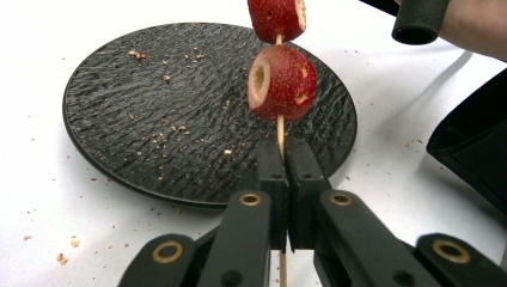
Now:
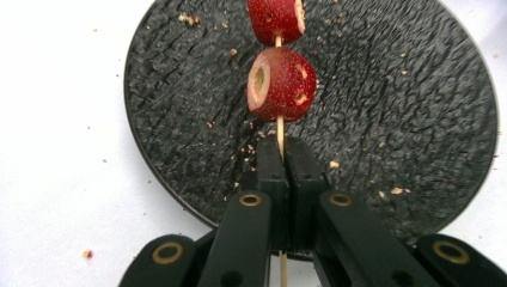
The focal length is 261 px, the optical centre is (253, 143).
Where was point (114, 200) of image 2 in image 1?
[29, 167]
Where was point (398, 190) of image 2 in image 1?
hidden
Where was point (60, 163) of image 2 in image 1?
out of view
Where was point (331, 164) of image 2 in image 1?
[226, 152]
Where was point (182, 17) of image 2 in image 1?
[131, 52]
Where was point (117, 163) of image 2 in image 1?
[45, 142]
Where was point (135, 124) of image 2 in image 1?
[67, 104]
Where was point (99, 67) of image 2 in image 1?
[56, 80]
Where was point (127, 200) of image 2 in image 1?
[42, 168]
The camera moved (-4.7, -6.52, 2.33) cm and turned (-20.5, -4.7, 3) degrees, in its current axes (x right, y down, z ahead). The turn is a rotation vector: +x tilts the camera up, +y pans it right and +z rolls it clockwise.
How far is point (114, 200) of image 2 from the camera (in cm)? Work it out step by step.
Match in image 1: (29, 167)
Lens distortion: small
With the camera's turn undone = (29, 167) rotated by (20.5, 4.7, -3) degrees = (58, 84)
Shift in y = 84 - 200 = -116 px
Pixels from centre = 84 - 143 = -59 px
Depth = (focal length * move down - pixels from centre * move ahead) / shift = (261 * (-6.52) - (-59) * 2.33) / (-116) = (-1701.72 - (-137.47)) / (-116) = -1564.25 / (-116) = 13.5 cm
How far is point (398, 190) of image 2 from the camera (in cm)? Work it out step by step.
Match in image 1: hidden, so can't triangulate
Depth: about 12.9 cm
